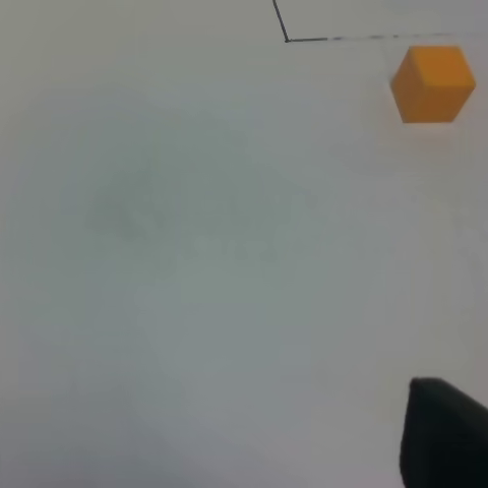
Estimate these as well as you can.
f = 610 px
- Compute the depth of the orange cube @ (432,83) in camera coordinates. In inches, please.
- 17.1 inches
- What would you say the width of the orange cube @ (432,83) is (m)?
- 0.059 metres
